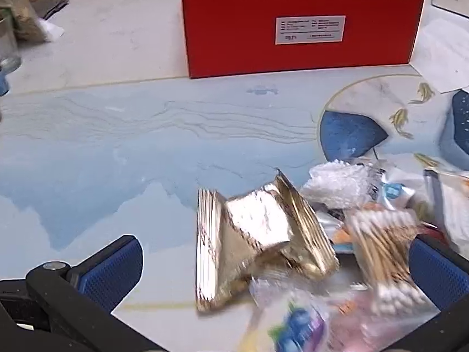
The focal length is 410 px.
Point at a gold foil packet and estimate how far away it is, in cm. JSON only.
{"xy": [242, 231], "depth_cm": 27.8}
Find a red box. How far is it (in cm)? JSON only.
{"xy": [264, 5], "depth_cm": 42.7}
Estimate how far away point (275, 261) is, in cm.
27.4
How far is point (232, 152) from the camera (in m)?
0.39
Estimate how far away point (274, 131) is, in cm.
41.2
